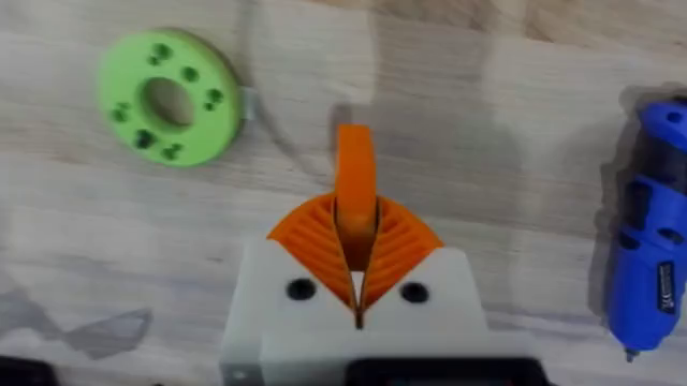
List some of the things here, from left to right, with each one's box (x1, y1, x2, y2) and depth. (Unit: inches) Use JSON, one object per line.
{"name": "green plastic ring", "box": [99, 30, 243, 166], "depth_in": 9.4}
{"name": "blue electric screwdriver", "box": [609, 100, 687, 361], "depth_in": 11.0}

